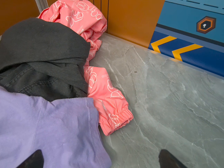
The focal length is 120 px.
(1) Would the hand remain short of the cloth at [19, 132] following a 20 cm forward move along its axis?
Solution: no
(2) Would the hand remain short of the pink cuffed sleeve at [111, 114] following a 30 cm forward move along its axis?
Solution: no
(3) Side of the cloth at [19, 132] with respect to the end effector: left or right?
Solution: left
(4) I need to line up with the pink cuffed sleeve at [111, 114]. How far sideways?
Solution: right 2.8 cm
